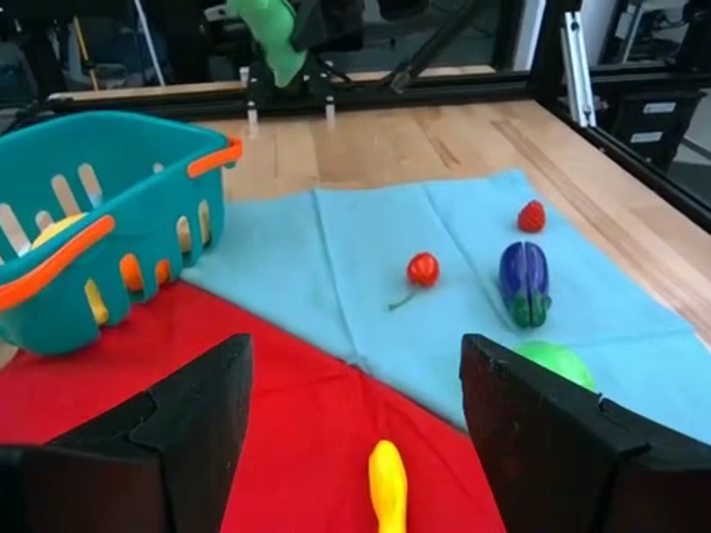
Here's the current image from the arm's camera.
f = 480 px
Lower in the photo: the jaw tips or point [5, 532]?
In the photo, point [5, 532] appears lower than the jaw tips.
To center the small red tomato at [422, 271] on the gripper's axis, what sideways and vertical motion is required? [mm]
It's 69 mm right and 66 mm down.
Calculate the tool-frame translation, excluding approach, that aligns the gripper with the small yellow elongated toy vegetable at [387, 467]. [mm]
Move 25 mm right and 113 mm down.
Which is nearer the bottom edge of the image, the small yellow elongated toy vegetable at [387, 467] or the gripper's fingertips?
The small yellow elongated toy vegetable at [387, 467] is closer to the bottom edge than the gripper's fingertips.
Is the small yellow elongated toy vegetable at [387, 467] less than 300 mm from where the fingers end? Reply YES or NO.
YES.
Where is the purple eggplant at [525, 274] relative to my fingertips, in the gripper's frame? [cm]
The gripper should go 14 cm right, 6 cm down and 21 cm forward.
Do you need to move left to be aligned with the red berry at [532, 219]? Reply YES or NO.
NO.
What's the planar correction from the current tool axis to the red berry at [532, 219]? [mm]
Aligning the claw with the red berry at [532, 219] in the end effector's frame takes 176 mm right and 43 mm down.
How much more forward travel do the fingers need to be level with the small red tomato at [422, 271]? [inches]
About 9 in along the axis.
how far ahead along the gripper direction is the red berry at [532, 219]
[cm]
Roughly 30 cm ahead of the tips.
